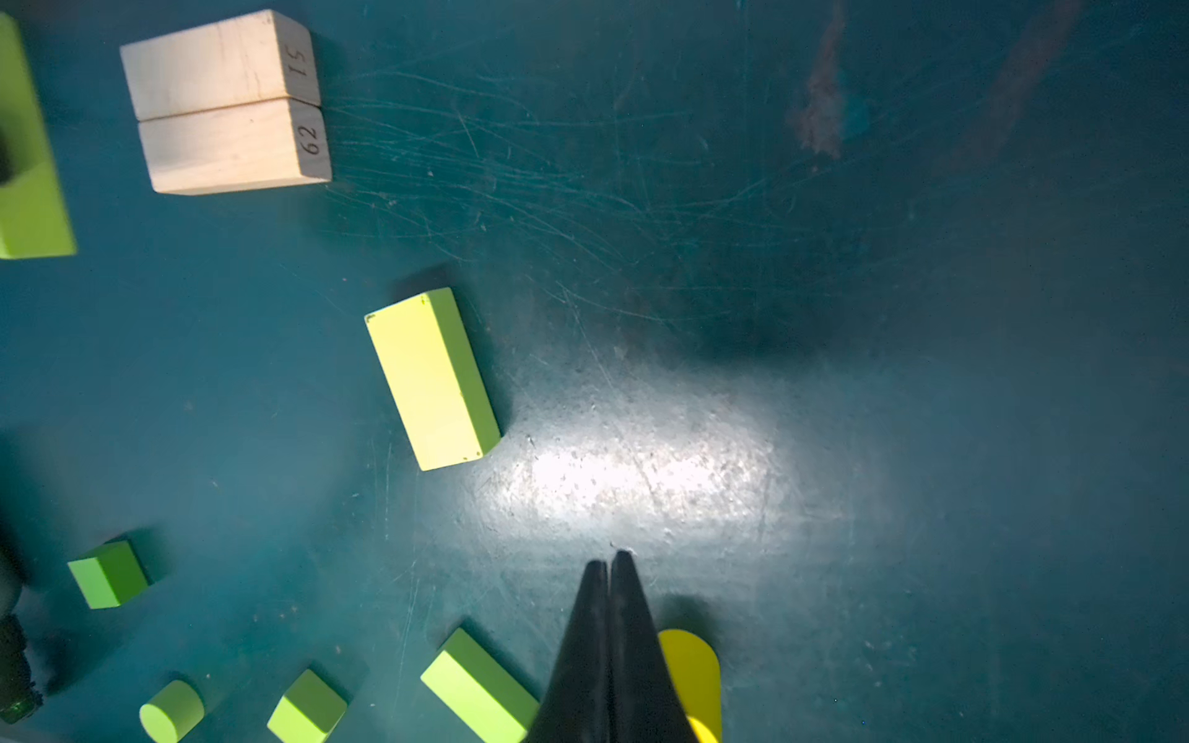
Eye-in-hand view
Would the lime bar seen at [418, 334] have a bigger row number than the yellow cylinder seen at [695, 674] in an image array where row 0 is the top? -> No
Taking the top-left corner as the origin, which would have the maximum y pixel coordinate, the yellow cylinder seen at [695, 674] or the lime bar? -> The yellow cylinder
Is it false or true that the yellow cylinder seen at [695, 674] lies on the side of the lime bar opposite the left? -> True
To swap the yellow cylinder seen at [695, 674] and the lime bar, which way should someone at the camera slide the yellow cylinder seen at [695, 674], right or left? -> Left
